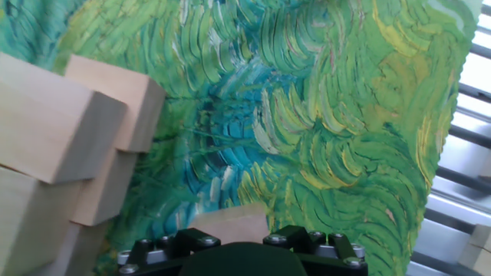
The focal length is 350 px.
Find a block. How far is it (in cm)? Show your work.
Pixel: (60, 118)
Endpoints: (26, 174), (64, 78)
Apparent size = √((64 − 26)² + (174 − 78)²) = 103 px
Physical size ≈ 5.7 cm
Depth = focal length × physical size ÷ apparent size = 350 × 5.7 ÷ 103 = 19.4 cm
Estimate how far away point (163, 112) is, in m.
0.31
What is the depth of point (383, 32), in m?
0.32
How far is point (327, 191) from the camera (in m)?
0.31
